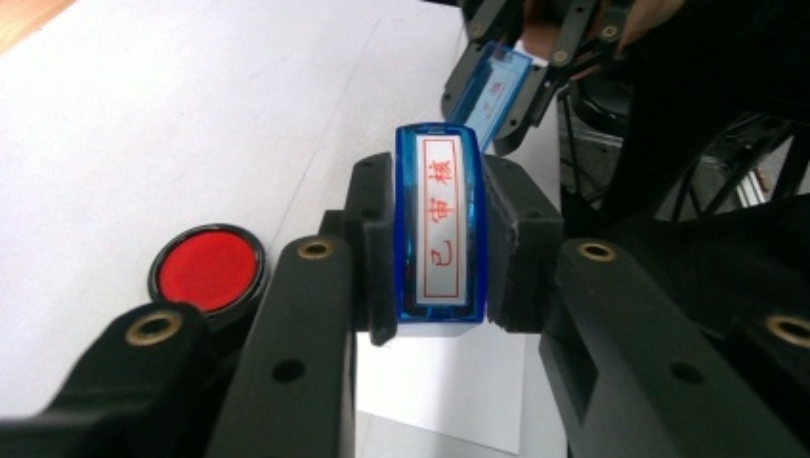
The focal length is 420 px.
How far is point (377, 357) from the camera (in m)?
0.243
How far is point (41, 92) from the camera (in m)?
0.342
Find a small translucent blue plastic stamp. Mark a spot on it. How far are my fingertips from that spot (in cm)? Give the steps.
Where the fingertips would meet: pixel (423, 211), depth ≈ 10.8 cm
Small translucent blue plastic stamp: pixel (493, 86), depth ≈ 18.7 cm
Ahead = object depth − fingertip depth = 18.7 − 10.8 = 7.9 cm
Right of the fingertips ≈ 3.5 cm
Down from the fingertips ≈ -6.0 cm
Total distance = √(ahead² + right² + down²) = √(7.9² + 3.5² + (-6.0)²) = 10.5 cm
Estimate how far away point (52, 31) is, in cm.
39.0
